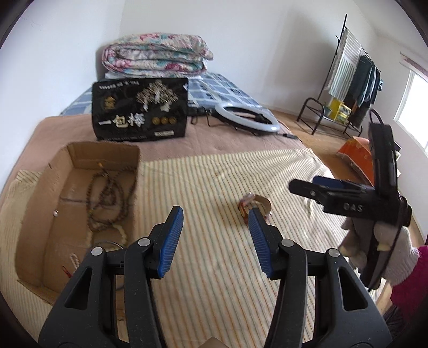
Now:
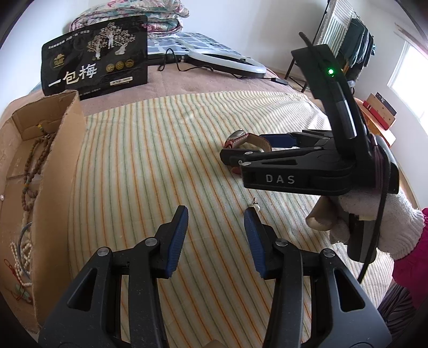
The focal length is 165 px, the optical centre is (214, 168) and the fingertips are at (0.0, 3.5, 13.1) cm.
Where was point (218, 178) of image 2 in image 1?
[241, 225]
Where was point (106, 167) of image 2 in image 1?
[164, 209]
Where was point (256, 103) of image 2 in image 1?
[269, 163]
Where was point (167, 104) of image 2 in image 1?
[204, 163]
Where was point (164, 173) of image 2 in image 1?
[207, 218]
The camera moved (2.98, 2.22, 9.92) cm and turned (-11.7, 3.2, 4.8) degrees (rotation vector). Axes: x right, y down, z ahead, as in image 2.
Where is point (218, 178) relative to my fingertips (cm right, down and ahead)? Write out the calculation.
Match in image 1: (241, 225)
Lens distortion: too large to triangulate
Estimated depth ≈ 17.7 cm
Right of the camera = (x − centre x) × depth ÷ focal length = (218 − 214) × 17.7 ÷ 165 = 0.4 cm
Down from the camera = (y − centre y) × depth ÷ focal length = (178 − 168) × 17.7 ÷ 165 = 1.1 cm
Offset = (right, down, depth) − fingertips = (0.4, 1.1, 17.7) − (0.0, 3.5, 13.1) = (0.4, -2.4, 4.6) cm
Between the fingers? no
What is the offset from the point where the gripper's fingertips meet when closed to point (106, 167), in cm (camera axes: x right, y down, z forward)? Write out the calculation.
Match in image 1: (164, 209)
Lens distortion: too large to triangulate
Estimated depth ≈ 15.4 cm
Right of the camera ≈ -12.0 cm
Down from the camera ≈ -0.2 cm
Offset = (right, down, depth) − fingertips = (-12.0, -0.2, 15.4) − (0.0, 3.5, 13.1) = (-12.0, -3.7, 2.3) cm
Between the fingers? no
